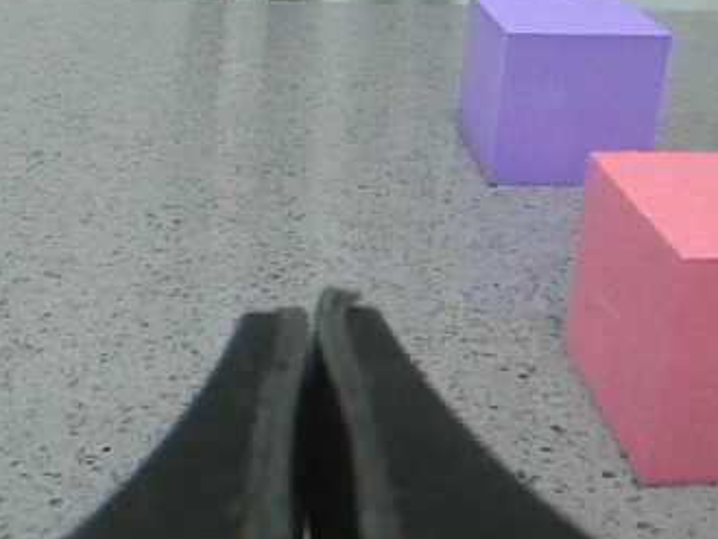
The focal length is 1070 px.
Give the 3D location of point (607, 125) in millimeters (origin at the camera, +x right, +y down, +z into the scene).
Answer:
(92, -53, 398)

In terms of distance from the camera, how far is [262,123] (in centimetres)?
44.8

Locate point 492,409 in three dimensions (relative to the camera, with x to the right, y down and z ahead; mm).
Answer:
(33, 35, 280)

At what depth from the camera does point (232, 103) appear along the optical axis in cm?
46.8

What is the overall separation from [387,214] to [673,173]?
126 millimetres

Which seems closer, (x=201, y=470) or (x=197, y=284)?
(x=201, y=470)

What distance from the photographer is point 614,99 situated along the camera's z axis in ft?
1.288

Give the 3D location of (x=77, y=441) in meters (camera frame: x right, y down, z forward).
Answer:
(-0.066, 0.040, 0.258)

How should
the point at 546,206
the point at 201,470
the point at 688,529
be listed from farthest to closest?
the point at 546,206, the point at 688,529, the point at 201,470

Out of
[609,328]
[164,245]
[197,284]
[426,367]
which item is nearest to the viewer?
[609,328]

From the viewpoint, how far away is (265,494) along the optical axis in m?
0.082

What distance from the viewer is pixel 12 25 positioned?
0.555m

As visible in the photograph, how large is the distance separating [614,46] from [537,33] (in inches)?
1.12

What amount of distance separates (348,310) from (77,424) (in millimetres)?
162

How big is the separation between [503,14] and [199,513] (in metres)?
0.347

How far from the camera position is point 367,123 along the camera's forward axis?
45.5 centimetres

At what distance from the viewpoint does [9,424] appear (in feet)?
0.858

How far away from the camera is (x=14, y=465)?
0.818 feet

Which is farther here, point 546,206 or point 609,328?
point 546,206

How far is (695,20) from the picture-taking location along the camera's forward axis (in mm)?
640

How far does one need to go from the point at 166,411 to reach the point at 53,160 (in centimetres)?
16.6

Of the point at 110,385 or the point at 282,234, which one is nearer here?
the point at 110,385

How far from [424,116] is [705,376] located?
0.795 ft
